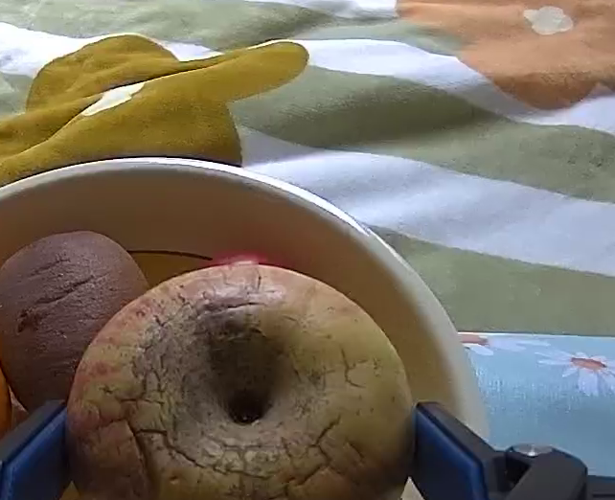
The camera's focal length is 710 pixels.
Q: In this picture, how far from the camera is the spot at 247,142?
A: ~52.9 cm
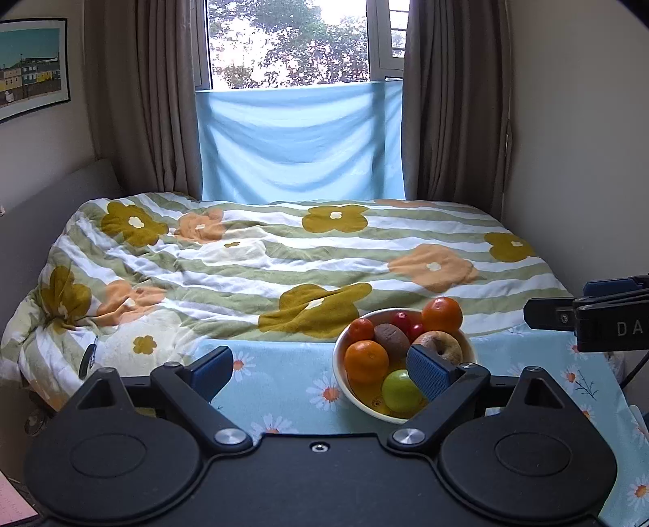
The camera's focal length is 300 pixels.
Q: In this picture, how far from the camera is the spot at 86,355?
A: ~65.2 cm
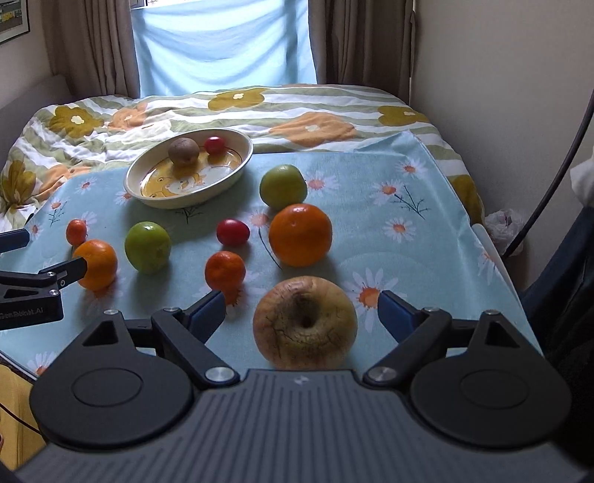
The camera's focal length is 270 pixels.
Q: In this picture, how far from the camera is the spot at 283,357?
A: ~16.1 cm
